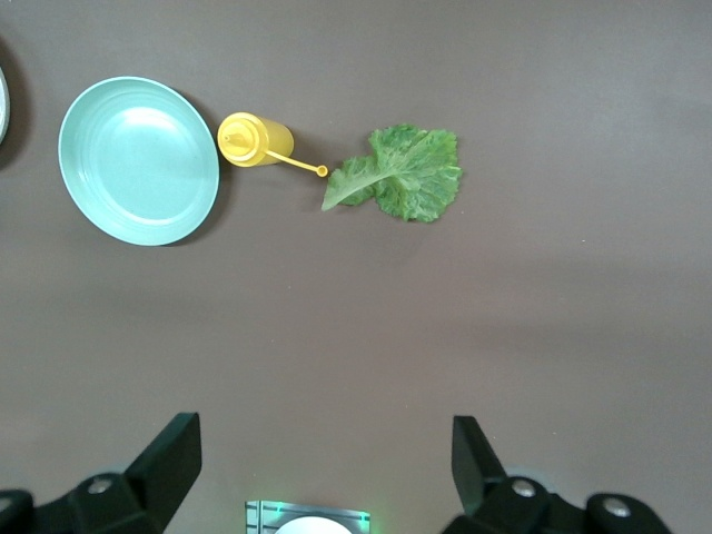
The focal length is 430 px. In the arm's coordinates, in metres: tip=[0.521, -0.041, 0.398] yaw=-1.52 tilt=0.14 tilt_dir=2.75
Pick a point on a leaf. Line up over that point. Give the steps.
Leaf: pixel (412, 172)
Spot straight below the gripper: (366, 239)
Gap right in the image ≈ 0.055 m
Gap up in the image ≈ 0.083 m
Image right, in the arm's axes = (cos(yaw), sin(yaw)) = (cos(-1.52), sin(-1.52)) = (0.051, -0.999)
Image up, in the arm's axes = (-sin(yaw), cos(yaw)) = (0.999, 0.051)
Move = gap right × image right + gap up × image up = 0.055 × (0.051, -0.999) + 0.083 × (0.999, 0.051) = (0.086, -0.051) m
New position = tip + move = (0.521, -0.041) + (0.086, -0.051) = (0.607, -0.092) m
Distance to move = √(0.086² + (-0.051)²) = 0.100 m
Lined up before moving (within 0.02 m)? 0.100 ≥ 0.02, so no
